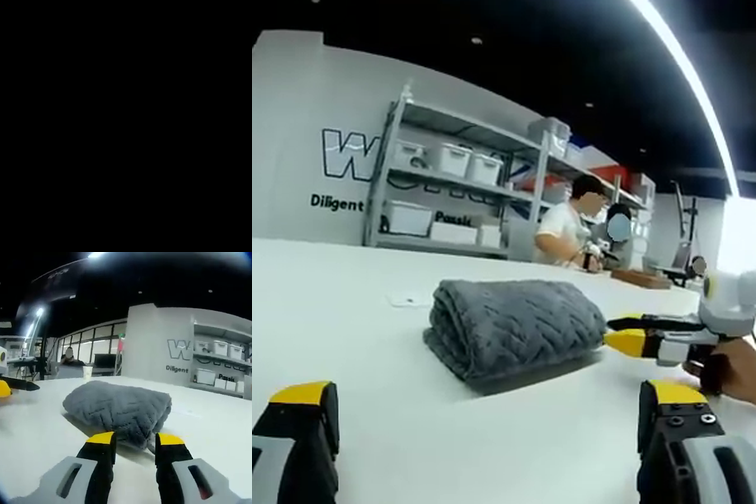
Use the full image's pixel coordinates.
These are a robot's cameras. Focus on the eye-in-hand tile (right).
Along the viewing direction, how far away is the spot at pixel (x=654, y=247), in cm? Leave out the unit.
557.9

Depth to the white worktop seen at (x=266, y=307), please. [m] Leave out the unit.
0.227

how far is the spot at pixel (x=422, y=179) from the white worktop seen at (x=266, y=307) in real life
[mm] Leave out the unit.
2468

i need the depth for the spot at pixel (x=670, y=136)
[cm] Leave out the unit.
323.5

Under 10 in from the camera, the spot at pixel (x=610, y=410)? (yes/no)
Yes.

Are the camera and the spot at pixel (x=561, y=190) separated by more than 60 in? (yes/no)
Yes.

